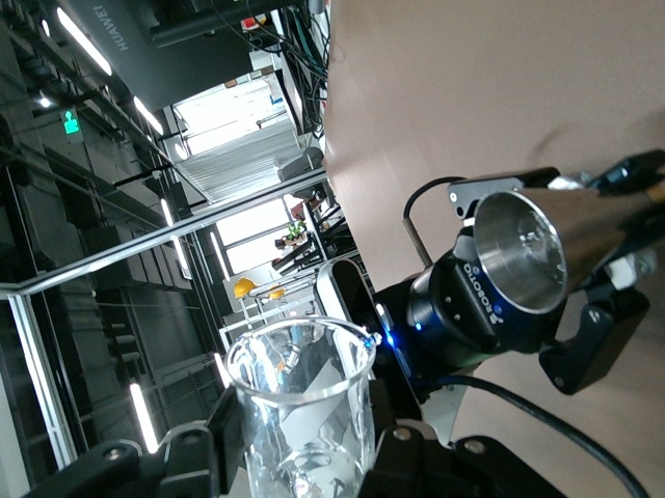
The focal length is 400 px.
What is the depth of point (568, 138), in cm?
27.3
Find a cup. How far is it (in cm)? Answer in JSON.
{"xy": [298, 372], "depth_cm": 16.8}
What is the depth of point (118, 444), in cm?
11.3
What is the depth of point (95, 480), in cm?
9.5
